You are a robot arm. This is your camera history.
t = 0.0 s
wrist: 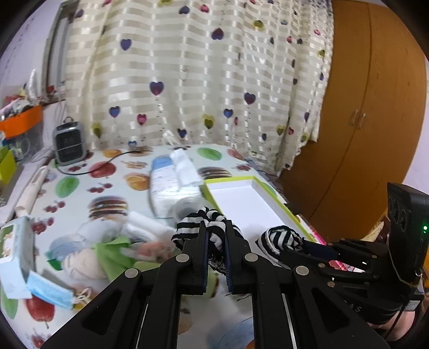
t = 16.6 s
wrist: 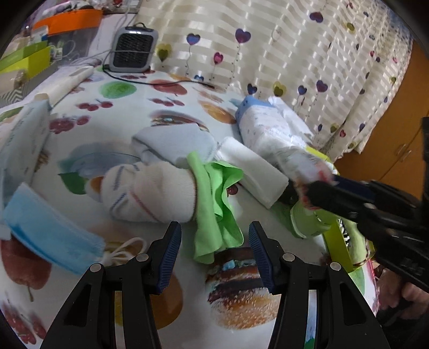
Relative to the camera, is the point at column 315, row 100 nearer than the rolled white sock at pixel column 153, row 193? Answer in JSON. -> {"value": false}
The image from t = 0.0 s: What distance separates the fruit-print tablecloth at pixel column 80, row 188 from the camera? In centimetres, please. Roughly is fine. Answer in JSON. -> {"value_cm": 32}
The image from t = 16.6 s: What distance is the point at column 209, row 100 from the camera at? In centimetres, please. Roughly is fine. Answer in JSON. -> {"value_cm": 36}
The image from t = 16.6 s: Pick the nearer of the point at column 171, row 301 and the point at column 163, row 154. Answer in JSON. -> {"value": "point at column 171, row 301"}
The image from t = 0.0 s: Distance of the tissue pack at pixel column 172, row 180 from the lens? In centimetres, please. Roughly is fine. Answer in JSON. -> {"value_cm": 31}
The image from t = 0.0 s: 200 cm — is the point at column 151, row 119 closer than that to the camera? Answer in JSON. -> {"value": true}
